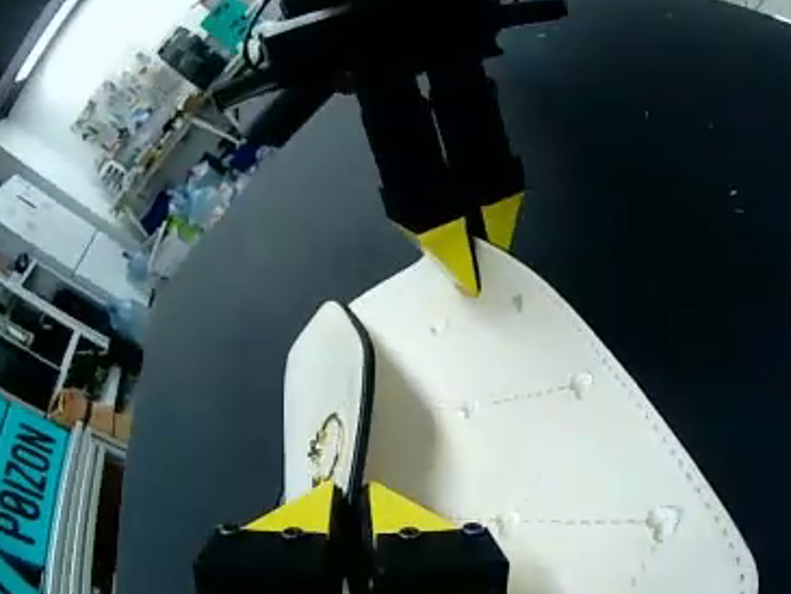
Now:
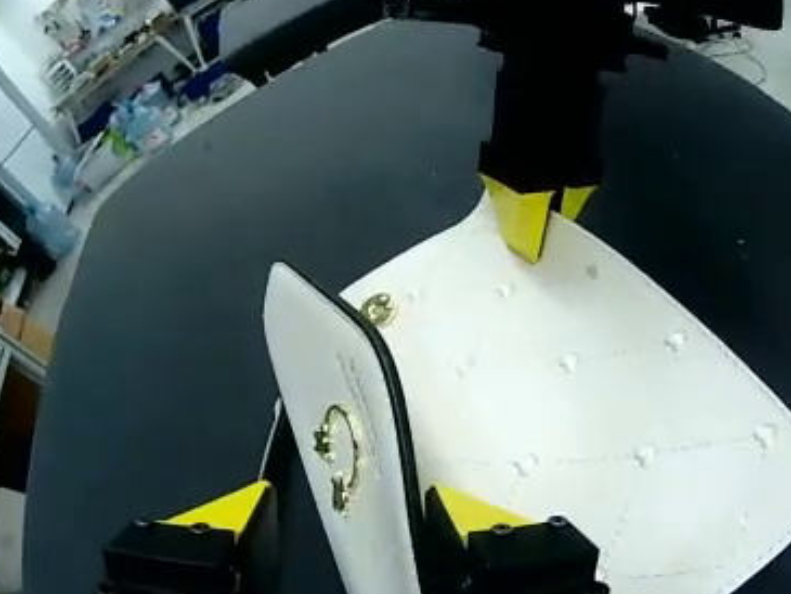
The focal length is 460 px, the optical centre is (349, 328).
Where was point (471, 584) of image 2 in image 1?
on the gripper
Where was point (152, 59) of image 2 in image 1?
[194, 142]
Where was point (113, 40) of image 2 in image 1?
[152, 131]
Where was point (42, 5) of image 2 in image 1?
[73, 115]
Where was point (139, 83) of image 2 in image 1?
[188, 167]
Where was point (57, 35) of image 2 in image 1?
[97, 139]
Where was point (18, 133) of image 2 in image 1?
[84, 238]
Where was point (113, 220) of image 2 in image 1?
[168, 304]
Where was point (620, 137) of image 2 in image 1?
[589, 109]
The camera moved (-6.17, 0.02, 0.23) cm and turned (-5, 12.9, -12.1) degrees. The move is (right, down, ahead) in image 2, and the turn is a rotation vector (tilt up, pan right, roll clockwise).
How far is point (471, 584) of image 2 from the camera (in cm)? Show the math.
In image 1: it moves with the camera, so can't triangulate
Depth by eye ≈ 7.3 cm
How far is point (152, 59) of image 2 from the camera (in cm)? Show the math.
In image 1: (194, 142)
Lens distortion: too large to triangulate
Depth by eye ≈ 341.2 cm
